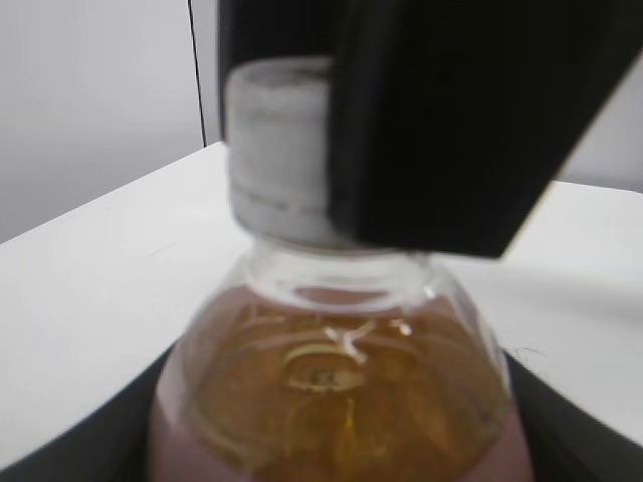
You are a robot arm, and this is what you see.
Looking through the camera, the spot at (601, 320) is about 0.359 meters away.
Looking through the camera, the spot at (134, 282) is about 0.395 meters away.
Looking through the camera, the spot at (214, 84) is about 0.720 meters away.
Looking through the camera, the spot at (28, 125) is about 0.541 meters away.
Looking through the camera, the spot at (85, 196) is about 0.624 meters away.
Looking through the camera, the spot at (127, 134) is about 0.652 meters away.
